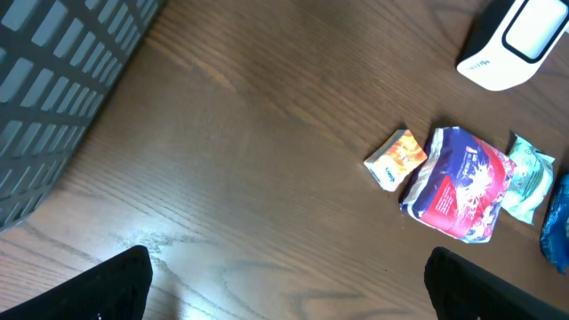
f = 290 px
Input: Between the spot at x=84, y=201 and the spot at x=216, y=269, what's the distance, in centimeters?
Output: 17.5 centimeters
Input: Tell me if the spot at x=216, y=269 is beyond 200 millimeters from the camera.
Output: yep
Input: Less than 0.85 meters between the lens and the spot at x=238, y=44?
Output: yep
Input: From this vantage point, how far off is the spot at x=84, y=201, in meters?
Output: 0.330 meters
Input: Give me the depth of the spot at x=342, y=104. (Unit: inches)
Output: 15.7 inches
